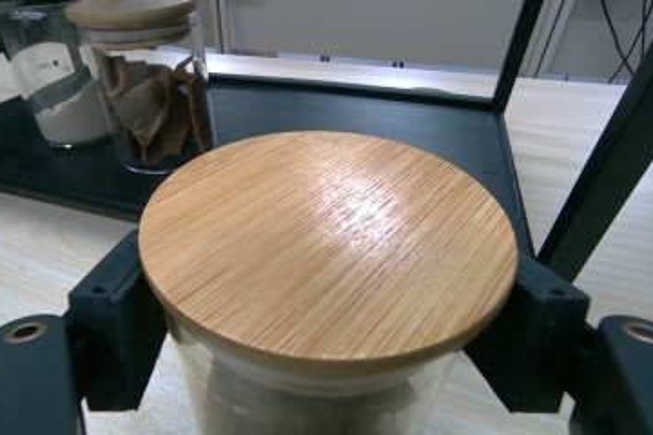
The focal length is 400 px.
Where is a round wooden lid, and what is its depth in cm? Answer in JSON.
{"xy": [327, 243], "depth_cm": 5.8}
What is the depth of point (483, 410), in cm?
12.8
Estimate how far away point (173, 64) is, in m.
0.204
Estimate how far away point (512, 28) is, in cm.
131.2
